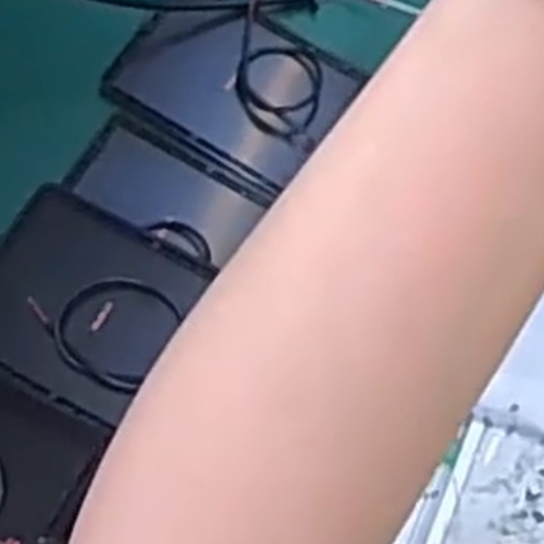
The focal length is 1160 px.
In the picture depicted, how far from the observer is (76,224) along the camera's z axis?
69.0 cm

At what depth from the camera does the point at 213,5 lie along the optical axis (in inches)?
35.16

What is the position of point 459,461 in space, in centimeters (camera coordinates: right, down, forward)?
(9.4, 9.6, 59.0)

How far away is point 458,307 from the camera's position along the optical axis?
9.08 inches

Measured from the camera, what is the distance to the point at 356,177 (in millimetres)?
225

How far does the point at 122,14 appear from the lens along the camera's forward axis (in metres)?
0.881

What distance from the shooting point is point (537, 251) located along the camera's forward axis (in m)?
0.233

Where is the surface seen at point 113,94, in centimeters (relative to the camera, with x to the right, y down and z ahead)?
(-11.7, -13.0, 85.5)

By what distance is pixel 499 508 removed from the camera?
581 millimetres

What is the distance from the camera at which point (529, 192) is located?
22.2 centimetres

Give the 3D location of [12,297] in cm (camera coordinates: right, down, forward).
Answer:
(-15.0, 1.4, 66.2)

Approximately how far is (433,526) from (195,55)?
1.436ft

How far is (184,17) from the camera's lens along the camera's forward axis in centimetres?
88.6
